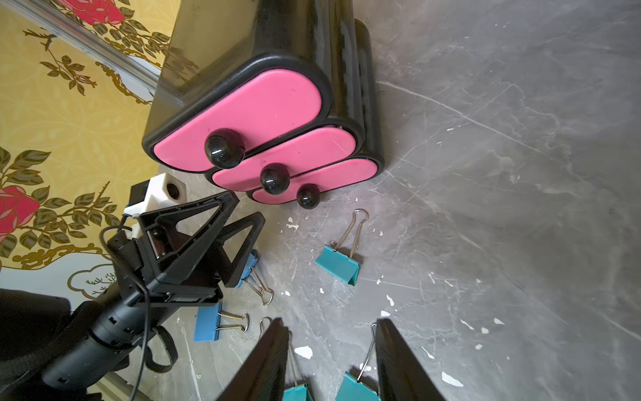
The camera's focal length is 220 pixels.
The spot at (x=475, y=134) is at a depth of 23.7 cm.
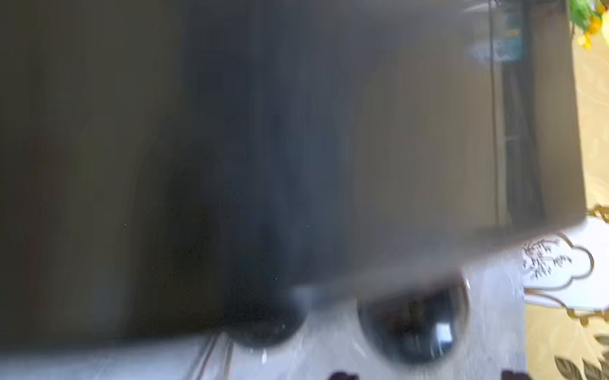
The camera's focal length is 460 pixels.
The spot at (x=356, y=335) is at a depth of 34.2 cm.
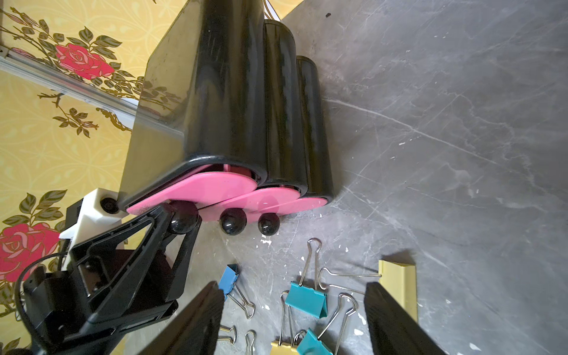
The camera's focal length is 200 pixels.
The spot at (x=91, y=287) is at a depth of 15.1 cm.
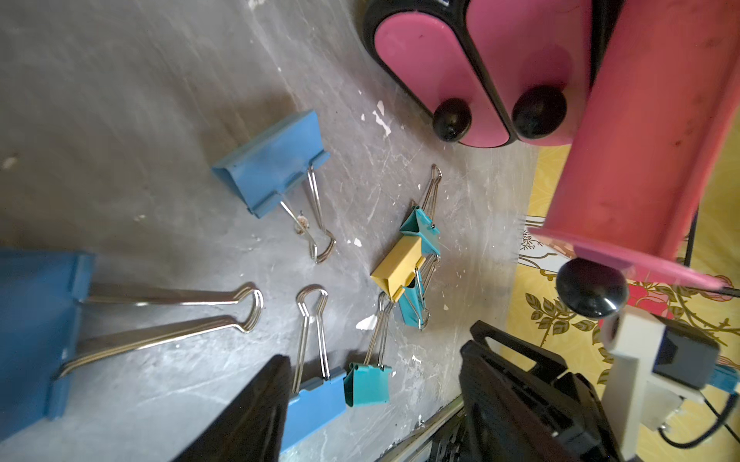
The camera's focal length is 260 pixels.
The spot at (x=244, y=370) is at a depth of 13.6 cm.
